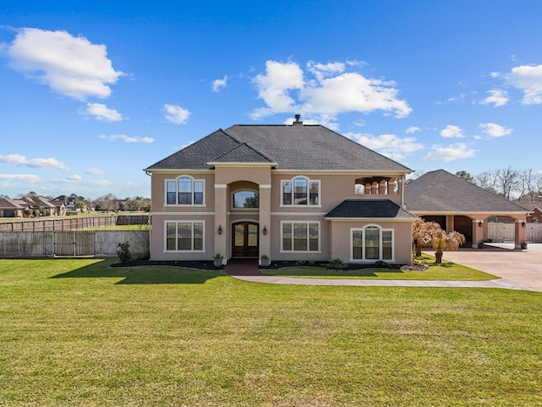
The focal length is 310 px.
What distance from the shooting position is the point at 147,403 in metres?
5.20

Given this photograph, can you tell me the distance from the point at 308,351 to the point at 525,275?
15.1 metres

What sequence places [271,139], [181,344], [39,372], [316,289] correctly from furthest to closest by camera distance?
1. [271,139]
2. [316,289]
3. [181,344]
4. [39,372]

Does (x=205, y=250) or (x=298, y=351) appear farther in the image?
(x=205, y=250)

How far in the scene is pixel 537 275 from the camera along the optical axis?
15933 mm

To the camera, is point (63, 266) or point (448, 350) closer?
point (448, 350)

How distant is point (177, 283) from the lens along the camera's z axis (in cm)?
1376

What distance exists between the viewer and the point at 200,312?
9736 millimetres

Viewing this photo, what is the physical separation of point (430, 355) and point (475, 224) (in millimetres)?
24532

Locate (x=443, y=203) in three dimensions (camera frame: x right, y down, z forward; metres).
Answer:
(15.24, 0.04, 27.37)

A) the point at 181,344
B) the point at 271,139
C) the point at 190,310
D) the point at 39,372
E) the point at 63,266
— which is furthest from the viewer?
the point at 271,139

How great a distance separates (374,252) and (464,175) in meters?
49.2

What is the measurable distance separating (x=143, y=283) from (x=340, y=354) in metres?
9.76

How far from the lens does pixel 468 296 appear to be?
11.8m

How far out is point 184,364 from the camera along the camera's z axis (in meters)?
6.48

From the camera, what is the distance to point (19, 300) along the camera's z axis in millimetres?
10951

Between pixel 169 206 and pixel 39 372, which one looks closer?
pixel 39 372

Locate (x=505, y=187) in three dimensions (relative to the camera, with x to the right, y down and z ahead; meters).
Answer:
(49.10, -3.37, 64.85)

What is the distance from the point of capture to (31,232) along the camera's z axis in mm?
21555

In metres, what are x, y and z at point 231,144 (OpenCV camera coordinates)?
(-2.60, -3.89, 20.59)

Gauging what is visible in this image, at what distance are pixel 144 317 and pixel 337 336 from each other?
18.3ft

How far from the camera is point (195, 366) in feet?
21.1

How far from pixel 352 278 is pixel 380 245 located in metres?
4.47
